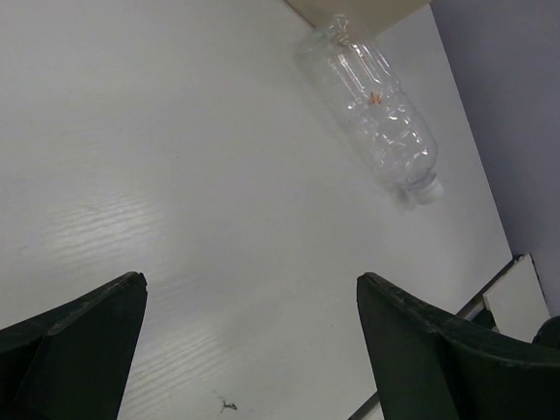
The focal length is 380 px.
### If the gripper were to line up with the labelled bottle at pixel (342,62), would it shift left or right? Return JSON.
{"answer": "right"}

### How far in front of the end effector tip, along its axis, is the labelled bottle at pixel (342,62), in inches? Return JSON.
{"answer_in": 11.7}

